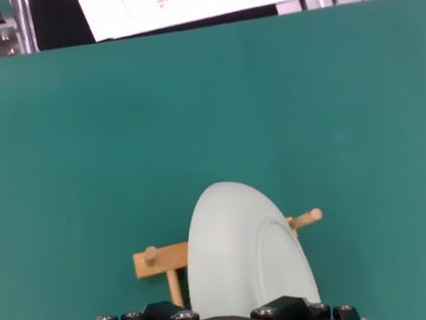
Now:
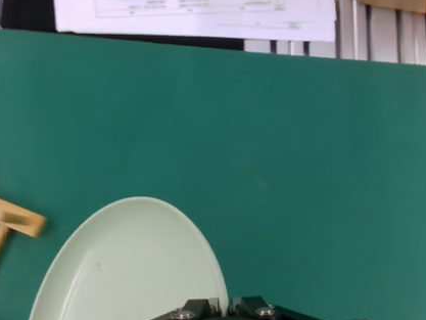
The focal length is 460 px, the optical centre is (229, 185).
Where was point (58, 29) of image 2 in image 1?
[96, 39]
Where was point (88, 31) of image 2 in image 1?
[125, 34]
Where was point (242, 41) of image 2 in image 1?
[274, 6]
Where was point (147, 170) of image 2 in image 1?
[227, 152]
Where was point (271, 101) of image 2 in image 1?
[319, 55]
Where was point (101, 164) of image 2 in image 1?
[181, 158]
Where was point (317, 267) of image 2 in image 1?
[416, 200]
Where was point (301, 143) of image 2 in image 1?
[361, 87]
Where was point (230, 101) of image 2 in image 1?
[282, 65]
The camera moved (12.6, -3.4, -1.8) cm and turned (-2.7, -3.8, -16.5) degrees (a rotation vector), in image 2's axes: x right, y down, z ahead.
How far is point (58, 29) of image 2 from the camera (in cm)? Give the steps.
In image 1: (96, 39)
Lens distortion: small
Without the rotation = (96, 39) rotated by (2.7, 3.8, 16.5) degrees = (176, -11)
Parallax in x = 176 − 58 = 118 px
Pixels from centre = 176 − 229 = -53 px
Depth = (focal length × move right − pixels from centre × move ahead) / parallax = (460 × 12.6 − (-53) × (-1.8)) / 118 = (5796 − 95.4) / 118 = 5700.6 / 118 = 48.3 cm
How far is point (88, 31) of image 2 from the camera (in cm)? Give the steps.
In image 1: (125, 34)
Lens distortion: small
Without the rotation = (125, 34) rotated by (2.7, 3.8, 16.5) degrees = (205, -8)
Parallax in x = 205 − 88 = 117 px
Pixels from centre = 205 − 229 = -24 px
Depth = (focal length × move right − pixels from centre × move ahead) / parallax = (460 × 12.6 − (-24) × (-1.8)) / 117 = (5796 − 43.2) / 117 = 5752.8 / 117 = 49.2 cm
